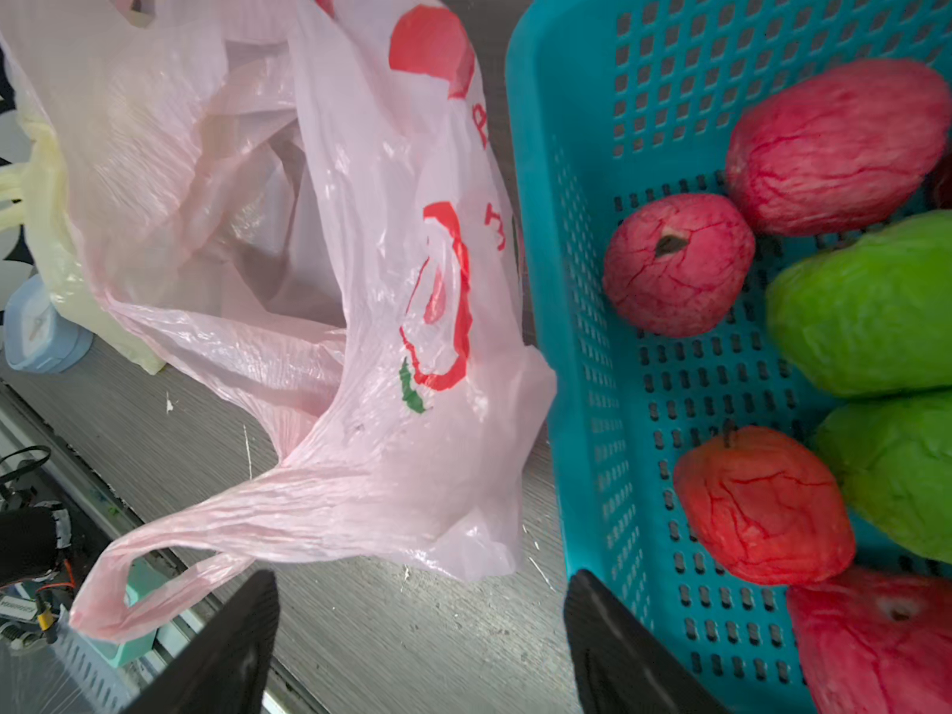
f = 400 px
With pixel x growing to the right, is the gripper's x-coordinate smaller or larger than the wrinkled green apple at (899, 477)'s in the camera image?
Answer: smaller
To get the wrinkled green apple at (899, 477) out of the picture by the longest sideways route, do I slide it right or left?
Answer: left
